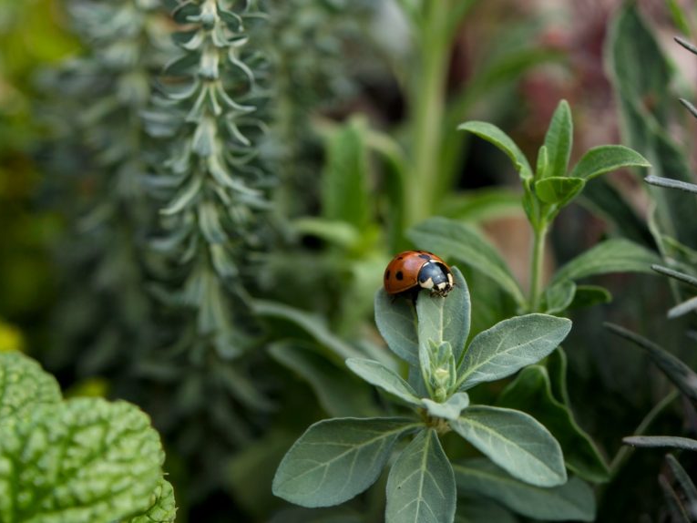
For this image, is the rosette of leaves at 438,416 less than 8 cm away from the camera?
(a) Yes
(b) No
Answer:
(b)
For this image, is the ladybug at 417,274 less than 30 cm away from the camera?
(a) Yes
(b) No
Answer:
(a)
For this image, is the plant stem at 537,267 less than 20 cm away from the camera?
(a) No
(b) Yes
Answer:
(b)
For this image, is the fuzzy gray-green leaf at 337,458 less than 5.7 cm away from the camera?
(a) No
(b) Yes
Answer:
(a)
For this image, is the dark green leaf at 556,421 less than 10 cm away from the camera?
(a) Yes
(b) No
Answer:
(b)
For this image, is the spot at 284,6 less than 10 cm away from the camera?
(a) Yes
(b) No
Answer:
(b)
